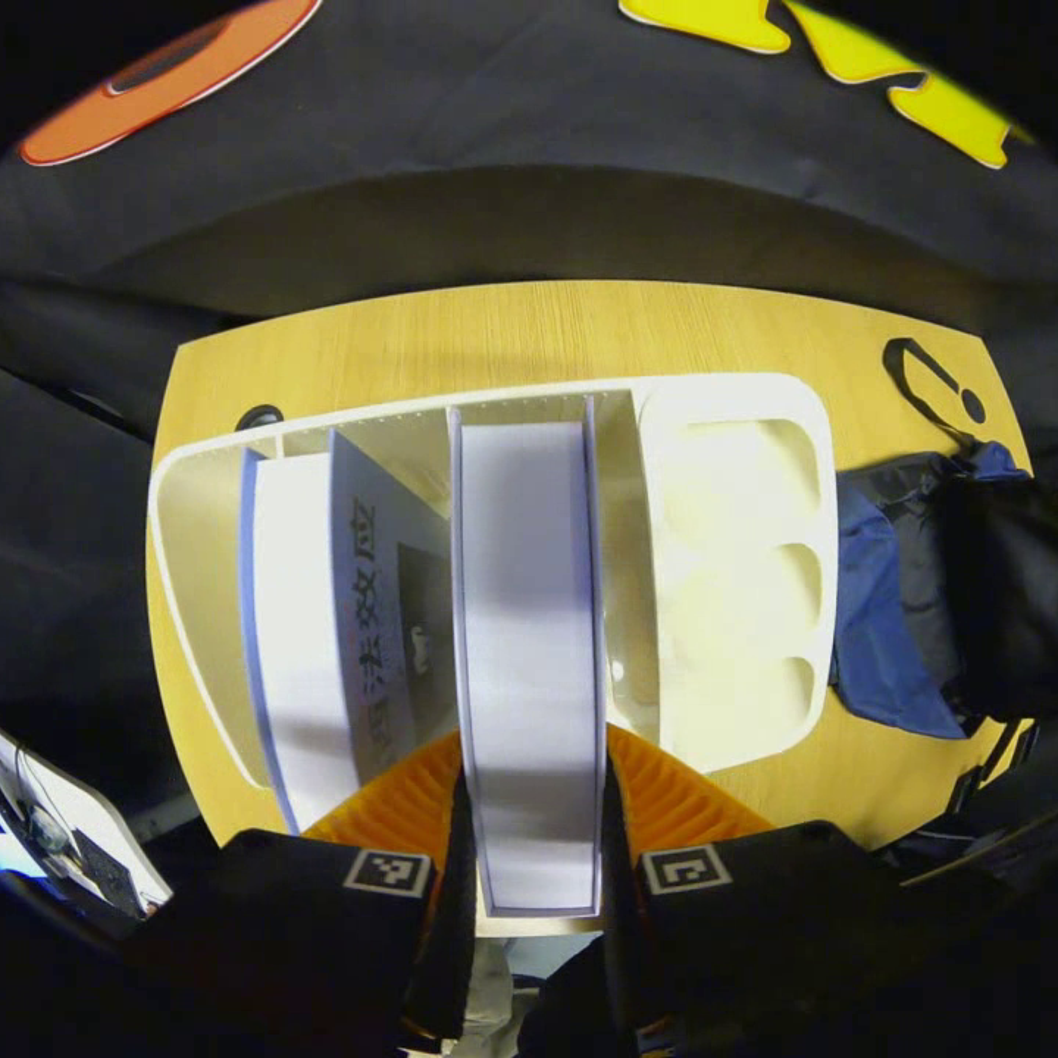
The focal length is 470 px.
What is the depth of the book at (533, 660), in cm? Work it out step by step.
Actual span ~ 3.7 cm
Edges: (455, 664), (605, 657)
Span in the image = sqrt((605 - 455)**2 + (664 - 657)**2) = 150 px
Depth = focal length * actual span / span in the image = 470 * 3.7 / 150 = 11.6 cm
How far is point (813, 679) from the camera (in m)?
0.203
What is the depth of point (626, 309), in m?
0.391
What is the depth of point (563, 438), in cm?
11.5
